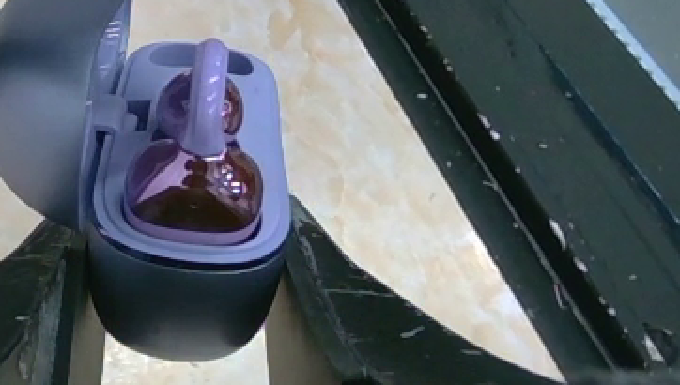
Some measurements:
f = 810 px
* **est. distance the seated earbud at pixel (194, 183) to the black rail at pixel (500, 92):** 37.7 centimetres
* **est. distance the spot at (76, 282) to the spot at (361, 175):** 30.0 centimetres
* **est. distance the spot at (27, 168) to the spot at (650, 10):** 49.6 centimetres
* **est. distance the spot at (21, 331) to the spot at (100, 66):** 4.4 centimetres
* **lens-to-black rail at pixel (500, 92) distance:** 45.9 centimetres
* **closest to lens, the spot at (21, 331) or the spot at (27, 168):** the spot at (21, 331)
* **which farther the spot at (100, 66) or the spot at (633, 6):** the spot at (633, 6)
